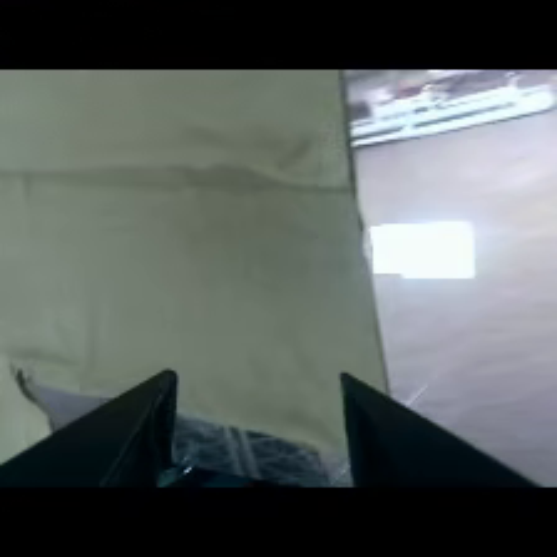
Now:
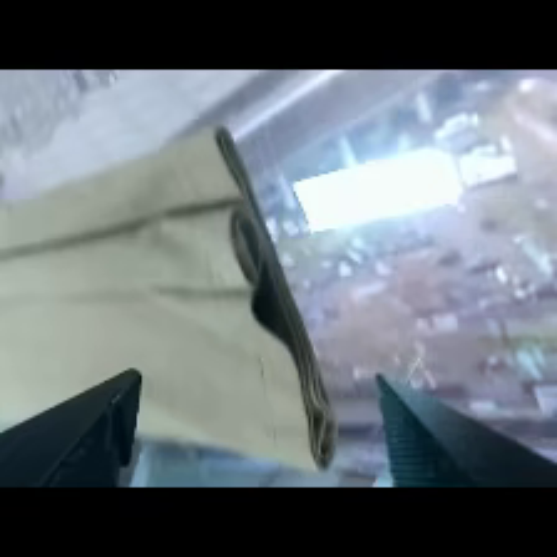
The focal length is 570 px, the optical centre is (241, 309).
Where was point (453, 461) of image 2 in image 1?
on the gripper
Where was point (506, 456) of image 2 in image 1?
on the gripper
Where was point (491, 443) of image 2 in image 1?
on the gripper
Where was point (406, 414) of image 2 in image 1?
on the gripper
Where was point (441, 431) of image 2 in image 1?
on the gripper
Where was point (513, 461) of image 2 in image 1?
on the gripper
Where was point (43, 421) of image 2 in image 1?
on the gripper
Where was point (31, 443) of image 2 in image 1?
on the gripper
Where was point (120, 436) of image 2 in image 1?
on the gripper
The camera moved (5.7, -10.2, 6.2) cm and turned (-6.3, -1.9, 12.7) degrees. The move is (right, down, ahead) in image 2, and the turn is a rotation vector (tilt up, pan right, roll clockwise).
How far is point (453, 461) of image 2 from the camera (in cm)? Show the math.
In image 1: it moves with the camera, so can't triangulate
Depth by eye ~ 11.5 cm
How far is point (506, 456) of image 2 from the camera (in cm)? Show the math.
In image 1: it moves with the camera, so can't triangulate
Depth by eye ~ 11.0 cm
